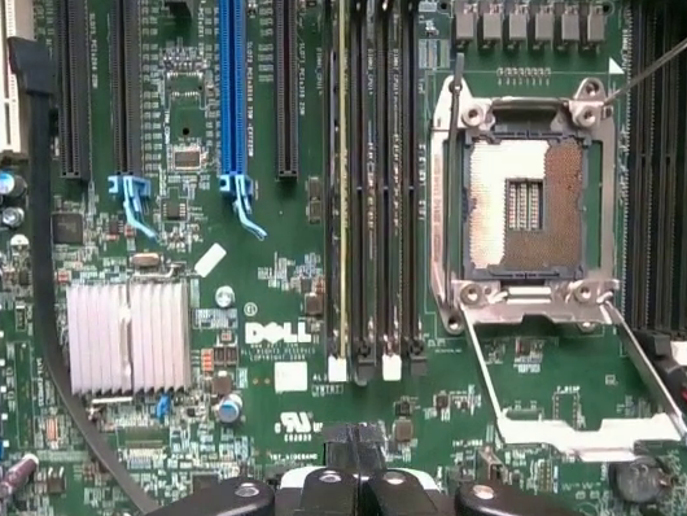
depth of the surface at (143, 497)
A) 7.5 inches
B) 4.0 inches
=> A) 7.5 inches
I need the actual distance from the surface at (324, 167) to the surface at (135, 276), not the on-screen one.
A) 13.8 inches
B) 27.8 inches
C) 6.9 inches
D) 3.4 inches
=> D) 3.4 inches
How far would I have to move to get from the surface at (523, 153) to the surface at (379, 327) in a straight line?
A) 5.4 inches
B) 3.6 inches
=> B) 3.6 inches
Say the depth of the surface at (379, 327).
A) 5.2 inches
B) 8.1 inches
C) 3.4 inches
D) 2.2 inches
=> B) 8.1 inches
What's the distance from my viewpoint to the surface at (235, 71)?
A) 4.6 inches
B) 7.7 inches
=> B) 7.7 inches
